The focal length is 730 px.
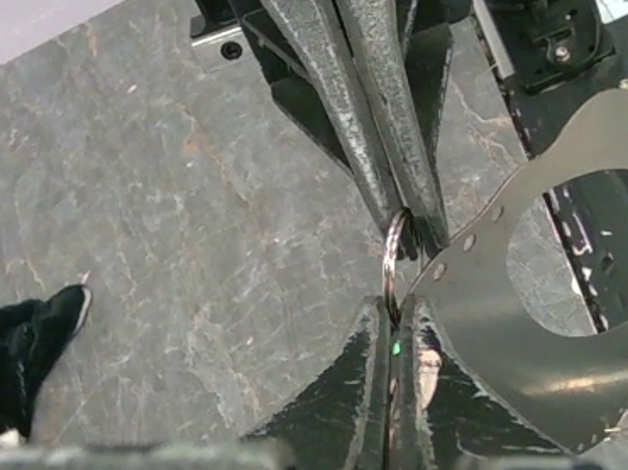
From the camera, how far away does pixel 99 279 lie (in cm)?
62.7

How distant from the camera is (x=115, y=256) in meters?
0.63

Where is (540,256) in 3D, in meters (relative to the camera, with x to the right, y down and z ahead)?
(0.143, 0.013, 0.447)

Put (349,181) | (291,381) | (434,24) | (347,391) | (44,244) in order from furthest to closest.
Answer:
(44,244)
(349,181)
(291,381)
(434,24)
(347,391)

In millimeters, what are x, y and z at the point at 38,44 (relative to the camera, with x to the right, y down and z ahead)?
(-324, -227, 910)

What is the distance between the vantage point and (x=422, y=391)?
0.316 feet

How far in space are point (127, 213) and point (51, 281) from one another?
8.5 centimetres

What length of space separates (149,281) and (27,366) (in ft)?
0.36

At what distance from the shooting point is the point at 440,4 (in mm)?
191

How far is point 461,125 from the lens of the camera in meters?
0.53

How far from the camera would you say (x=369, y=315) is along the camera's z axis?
0.14 metres

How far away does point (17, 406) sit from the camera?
0.57 m

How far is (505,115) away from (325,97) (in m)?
0.40

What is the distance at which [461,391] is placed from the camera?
9.6cm

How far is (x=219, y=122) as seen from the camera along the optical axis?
2.146ft

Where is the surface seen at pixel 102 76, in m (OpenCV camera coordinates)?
(-0.213, -0.162, 0.776)

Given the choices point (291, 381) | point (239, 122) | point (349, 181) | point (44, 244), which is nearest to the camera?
point (291, 381)

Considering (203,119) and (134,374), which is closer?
(134,374)

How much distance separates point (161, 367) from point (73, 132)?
1.004 ft

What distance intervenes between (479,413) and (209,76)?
2.101 ft

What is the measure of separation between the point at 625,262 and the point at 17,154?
60.6cm

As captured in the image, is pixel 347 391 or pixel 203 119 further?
pixel 203 119
